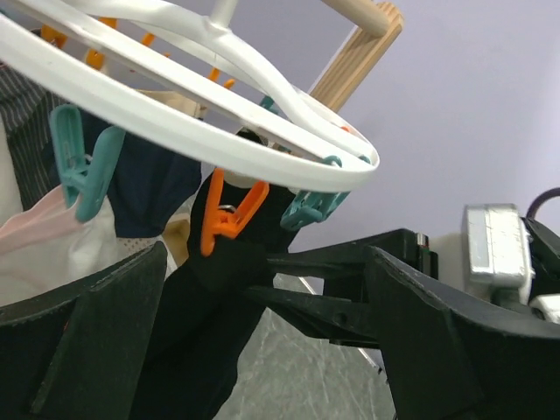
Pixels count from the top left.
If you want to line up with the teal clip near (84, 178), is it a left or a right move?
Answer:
Left.
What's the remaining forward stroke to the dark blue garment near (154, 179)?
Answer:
29.1cm.
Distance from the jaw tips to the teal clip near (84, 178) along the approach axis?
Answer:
4.7cm.
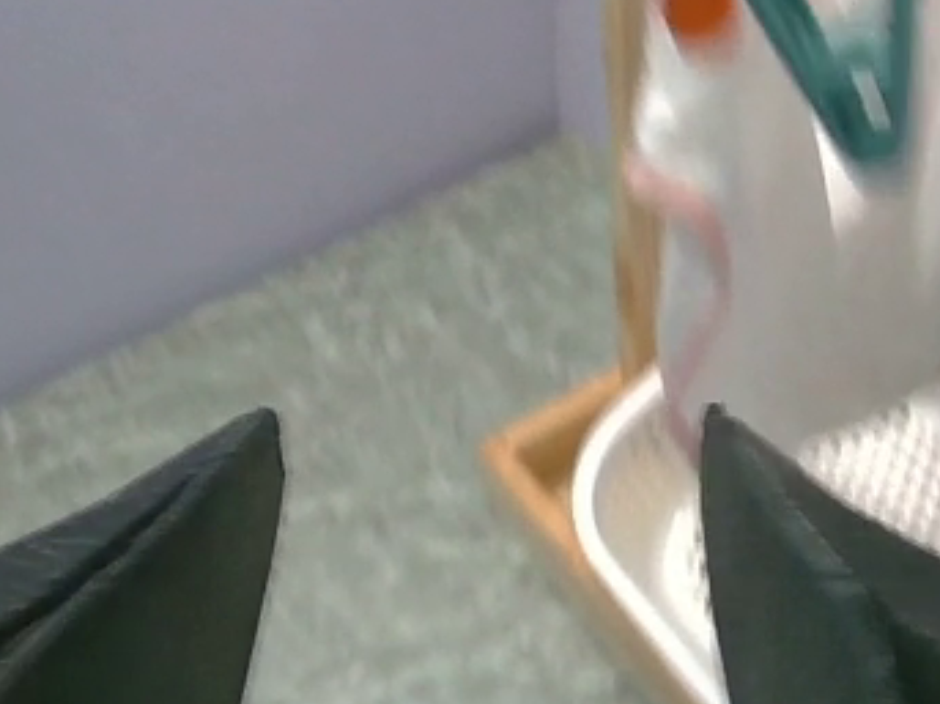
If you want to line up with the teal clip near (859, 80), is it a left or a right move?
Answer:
Right.
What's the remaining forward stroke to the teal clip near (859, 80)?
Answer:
7.5cm.
